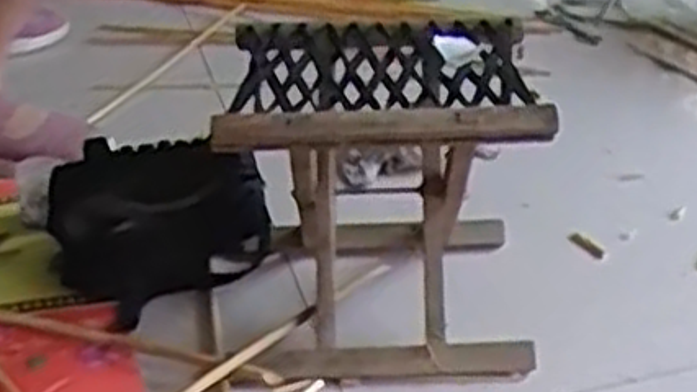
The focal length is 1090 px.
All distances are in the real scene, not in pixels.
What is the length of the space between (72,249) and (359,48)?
37.1 centimetres

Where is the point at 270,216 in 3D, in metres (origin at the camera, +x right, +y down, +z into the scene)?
(-0.082, 0.021, 1.167)

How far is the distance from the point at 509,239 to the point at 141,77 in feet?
2.158

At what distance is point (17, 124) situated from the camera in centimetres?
137.5

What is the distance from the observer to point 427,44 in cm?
100.3

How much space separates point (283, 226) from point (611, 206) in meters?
0.367

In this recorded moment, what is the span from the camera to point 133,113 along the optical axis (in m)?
1.521

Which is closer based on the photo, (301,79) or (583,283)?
(301,79)

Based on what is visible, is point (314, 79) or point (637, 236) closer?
point (314, 79)

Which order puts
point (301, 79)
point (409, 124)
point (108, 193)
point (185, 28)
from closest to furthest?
1. point (409, 124)
2. point (301, 79)
3. point (108, 193)
4. point (185, 28)

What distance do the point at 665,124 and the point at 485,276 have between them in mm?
429

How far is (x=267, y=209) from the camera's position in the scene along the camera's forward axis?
3.818 feet

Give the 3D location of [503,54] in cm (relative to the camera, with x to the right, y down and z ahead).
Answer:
(13.9, -12.7, 97.1)

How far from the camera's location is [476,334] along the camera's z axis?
99.7 cm

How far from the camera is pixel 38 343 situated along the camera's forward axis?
1.032 metres

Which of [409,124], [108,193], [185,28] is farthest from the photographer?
[185,28]

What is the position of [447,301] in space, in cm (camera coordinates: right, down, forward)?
(9.3, 9.8, 102.4)

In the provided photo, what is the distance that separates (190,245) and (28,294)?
0.167 metres

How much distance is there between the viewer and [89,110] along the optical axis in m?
1.466

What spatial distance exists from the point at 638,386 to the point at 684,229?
0.275 m

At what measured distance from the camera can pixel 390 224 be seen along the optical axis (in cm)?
116.3

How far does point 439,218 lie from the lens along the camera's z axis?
3.377 ft

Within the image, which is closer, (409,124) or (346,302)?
(409,124)
